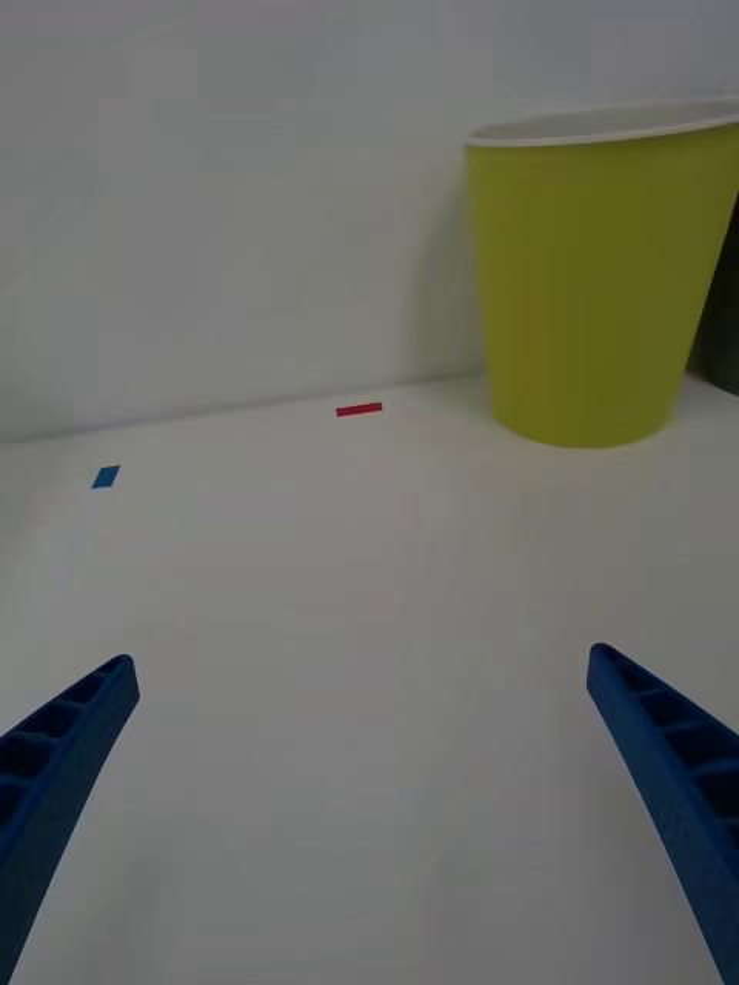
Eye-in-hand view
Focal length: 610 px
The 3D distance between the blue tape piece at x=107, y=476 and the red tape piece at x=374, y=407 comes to 26 centimetres.
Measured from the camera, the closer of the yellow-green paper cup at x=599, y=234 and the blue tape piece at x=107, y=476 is the yellow-green paper cup.
